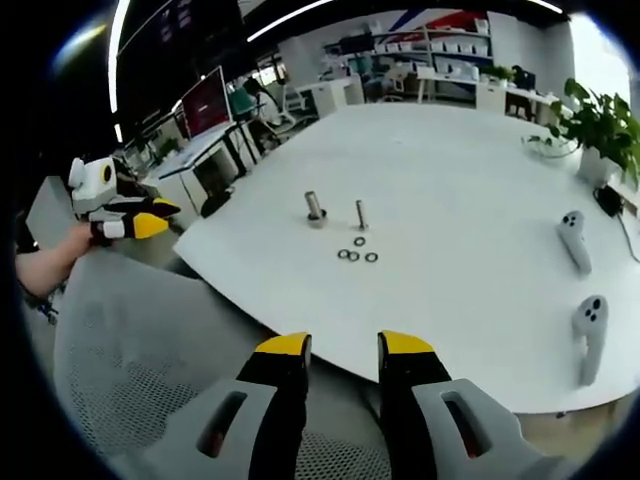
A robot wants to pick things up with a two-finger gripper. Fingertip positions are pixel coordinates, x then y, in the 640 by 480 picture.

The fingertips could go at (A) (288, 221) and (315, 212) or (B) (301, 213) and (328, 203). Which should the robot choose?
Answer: B

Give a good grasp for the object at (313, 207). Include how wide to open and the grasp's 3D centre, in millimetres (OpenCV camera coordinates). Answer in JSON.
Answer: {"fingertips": [[304, 211], [324, 202]], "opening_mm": 39, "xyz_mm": [-36, -59, 374]}

